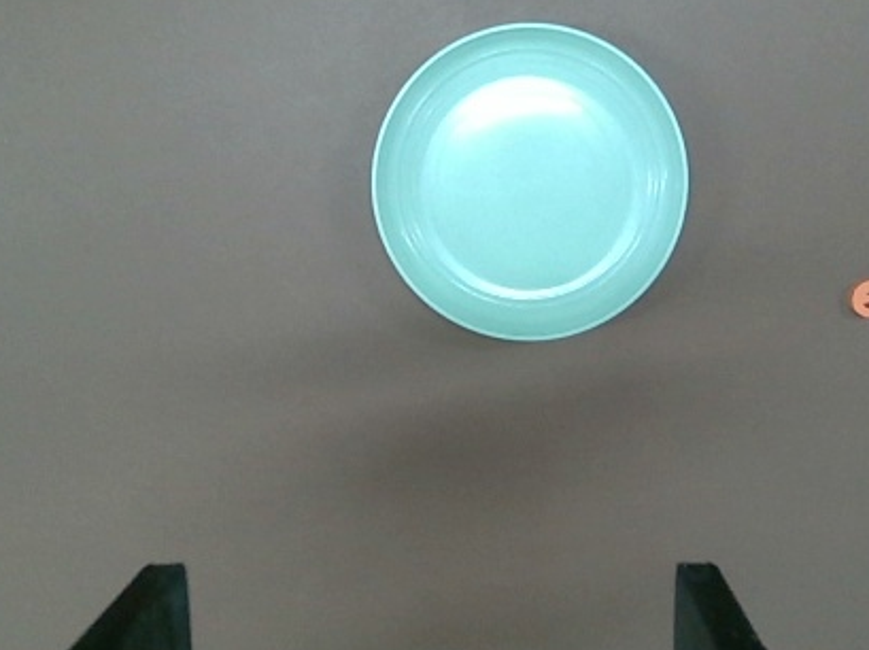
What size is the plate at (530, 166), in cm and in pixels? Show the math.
Physical span ≈ 19.6 cm
Opposite edges: (372, 181), (687, 181)
Span in the image = 687 − 372 = 315 px
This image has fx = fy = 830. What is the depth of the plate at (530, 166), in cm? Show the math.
Depth = focal length × physical span / span in the image = 830 × 19.6 / 315 = 51.6 cm
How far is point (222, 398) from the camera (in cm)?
55.4
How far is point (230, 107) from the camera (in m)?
0.526
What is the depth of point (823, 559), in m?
0.577
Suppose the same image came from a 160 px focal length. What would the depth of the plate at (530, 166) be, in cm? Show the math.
Depth = focal length × physical span / span in the image = 160 × 19.6 / 315 = 10.0 cm
